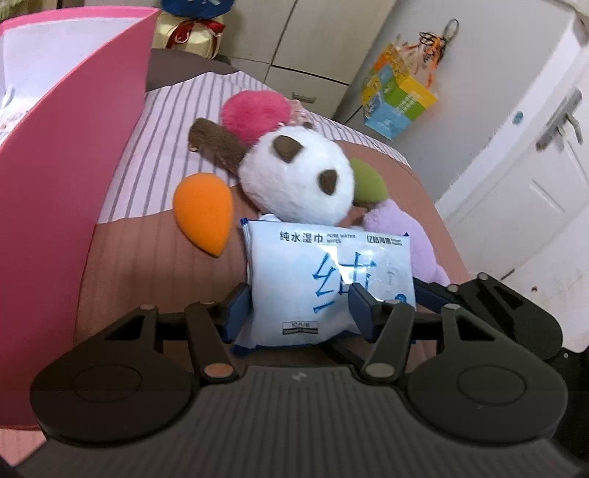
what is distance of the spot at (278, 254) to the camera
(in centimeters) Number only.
16
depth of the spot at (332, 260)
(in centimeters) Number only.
17
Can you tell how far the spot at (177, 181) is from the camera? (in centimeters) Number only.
20
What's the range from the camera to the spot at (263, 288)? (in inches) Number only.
6
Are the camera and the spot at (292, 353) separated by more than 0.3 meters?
No
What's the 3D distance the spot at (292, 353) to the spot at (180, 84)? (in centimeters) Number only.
31
